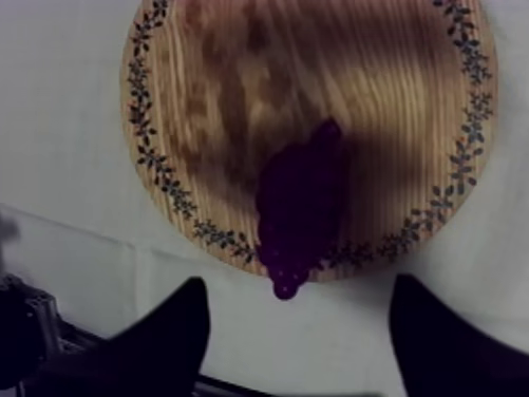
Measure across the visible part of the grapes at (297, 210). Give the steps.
Real span ~ 6.3 cm
Edge pixels: (257, 210), (344, 210)
Apparent span = 344 - 257 = 87 px
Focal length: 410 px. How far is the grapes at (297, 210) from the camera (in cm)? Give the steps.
Depth = focal length * real span / apparent span = 410 * 6.3 / 87 = 29.7 cm
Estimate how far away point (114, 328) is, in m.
0.398
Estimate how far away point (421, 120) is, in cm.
29.0
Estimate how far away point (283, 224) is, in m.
0.279
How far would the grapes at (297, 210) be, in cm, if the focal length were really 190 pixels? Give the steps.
Depth = focal length * real span / apparent span = 190 * 6.3 / 87 = 13.8 cm
